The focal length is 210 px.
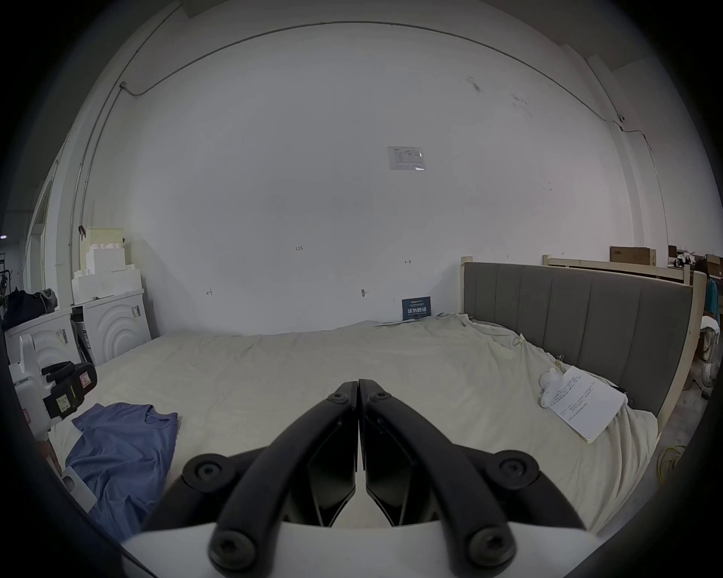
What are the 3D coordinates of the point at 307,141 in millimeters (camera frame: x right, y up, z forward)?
(-330, 901, 1075)

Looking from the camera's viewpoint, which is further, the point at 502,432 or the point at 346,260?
the point at 346,260

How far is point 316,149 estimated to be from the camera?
1089 mm

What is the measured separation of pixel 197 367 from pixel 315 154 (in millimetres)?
1267

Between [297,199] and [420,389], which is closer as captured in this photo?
[420,389]

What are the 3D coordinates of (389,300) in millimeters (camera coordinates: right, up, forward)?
(165, -65, 1247)

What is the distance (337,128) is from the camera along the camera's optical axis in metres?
1.075

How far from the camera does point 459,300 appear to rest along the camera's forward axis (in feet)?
4.196

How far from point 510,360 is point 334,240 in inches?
40.16

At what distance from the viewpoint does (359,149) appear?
1.108 meters

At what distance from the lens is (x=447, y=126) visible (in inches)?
43.73

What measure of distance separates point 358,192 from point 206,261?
1047 millimetres

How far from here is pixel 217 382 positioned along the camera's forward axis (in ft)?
1.941

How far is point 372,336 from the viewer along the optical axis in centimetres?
98.6

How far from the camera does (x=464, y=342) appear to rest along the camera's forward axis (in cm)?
75.6

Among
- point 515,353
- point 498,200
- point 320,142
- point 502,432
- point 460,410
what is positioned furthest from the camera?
point 498,200

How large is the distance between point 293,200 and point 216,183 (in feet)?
1.874

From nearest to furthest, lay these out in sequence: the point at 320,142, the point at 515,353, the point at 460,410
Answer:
the point at 460,410 < the point at 515,353 < the point at 320,142

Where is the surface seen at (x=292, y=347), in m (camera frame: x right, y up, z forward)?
(-0.312, -0.263, 0.914)

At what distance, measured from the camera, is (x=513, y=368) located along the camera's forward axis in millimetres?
517

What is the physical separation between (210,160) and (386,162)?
117.3cm

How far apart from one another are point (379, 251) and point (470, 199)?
2.335 ft

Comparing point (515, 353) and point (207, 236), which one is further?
point (207, 236)
